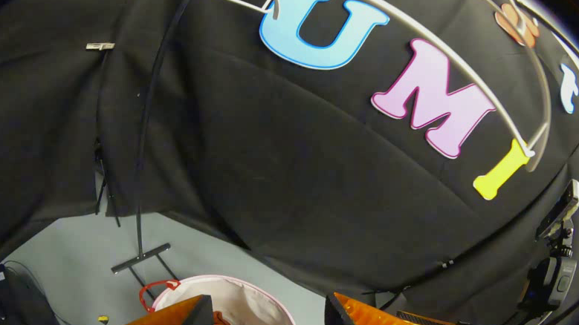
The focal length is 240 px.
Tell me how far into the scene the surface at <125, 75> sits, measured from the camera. 26.8 inches
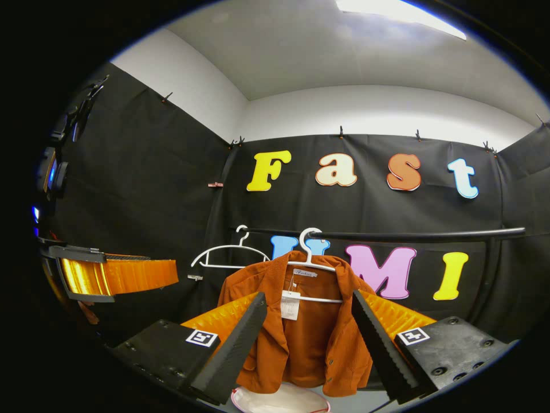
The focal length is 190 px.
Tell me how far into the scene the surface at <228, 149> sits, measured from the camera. 52.0 inches
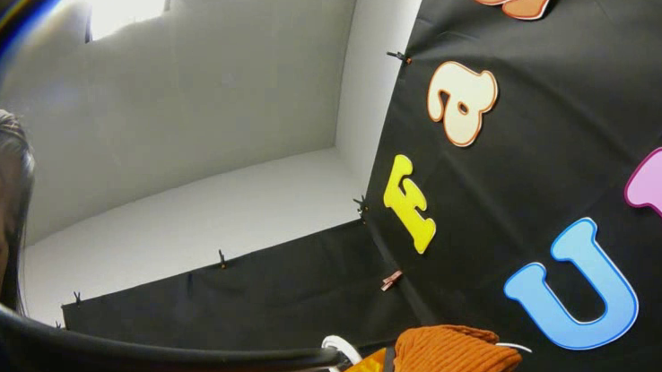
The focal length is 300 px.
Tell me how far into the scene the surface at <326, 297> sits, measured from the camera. 40.4 inches
